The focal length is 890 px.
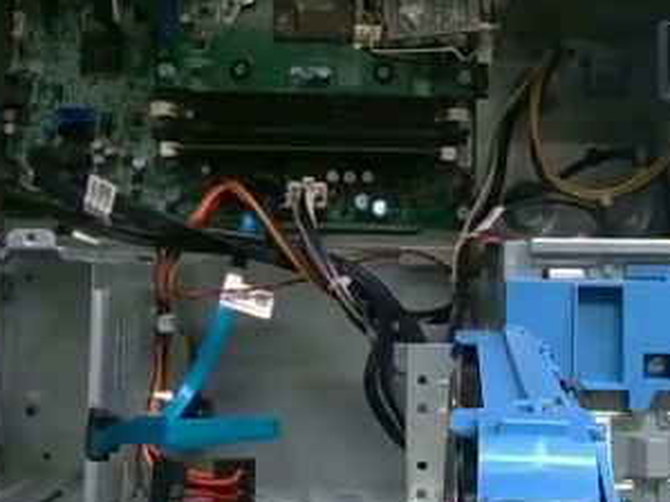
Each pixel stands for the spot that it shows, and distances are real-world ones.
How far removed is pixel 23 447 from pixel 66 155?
0.503ft

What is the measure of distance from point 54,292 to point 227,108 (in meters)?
0.134

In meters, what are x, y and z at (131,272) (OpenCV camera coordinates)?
(-0.084, 0.008, 0.387)

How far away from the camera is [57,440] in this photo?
49.1 centimetres

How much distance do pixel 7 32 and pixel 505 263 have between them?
309 mm

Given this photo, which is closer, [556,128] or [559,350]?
[559,350]

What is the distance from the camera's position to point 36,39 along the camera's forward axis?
0.483 metres

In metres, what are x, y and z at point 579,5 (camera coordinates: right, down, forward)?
(0.106, -0.107, 0.372)

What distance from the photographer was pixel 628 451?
0.309m

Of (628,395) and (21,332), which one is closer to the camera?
(628,395)

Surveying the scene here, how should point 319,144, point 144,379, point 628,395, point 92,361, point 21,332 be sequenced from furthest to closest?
point 21,332, point 319,144, point 144,379, point 92,361, point 628,395

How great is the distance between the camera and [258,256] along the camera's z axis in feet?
1.371

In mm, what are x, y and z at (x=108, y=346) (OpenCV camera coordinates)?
(-84, 36, 354)

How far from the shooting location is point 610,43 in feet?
1.445

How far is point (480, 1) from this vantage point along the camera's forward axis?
0.448 m

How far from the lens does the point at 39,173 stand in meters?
0.426

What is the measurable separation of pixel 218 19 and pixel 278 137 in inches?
2.92

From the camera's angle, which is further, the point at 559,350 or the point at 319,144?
the point at 319,144

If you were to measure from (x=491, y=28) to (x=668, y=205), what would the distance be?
13.0cm

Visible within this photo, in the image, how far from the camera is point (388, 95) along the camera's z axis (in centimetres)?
46.0

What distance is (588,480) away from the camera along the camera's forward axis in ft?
0.407

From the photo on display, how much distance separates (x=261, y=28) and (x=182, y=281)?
0.141 meters

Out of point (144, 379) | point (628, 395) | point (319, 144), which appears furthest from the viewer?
point (319, 144)
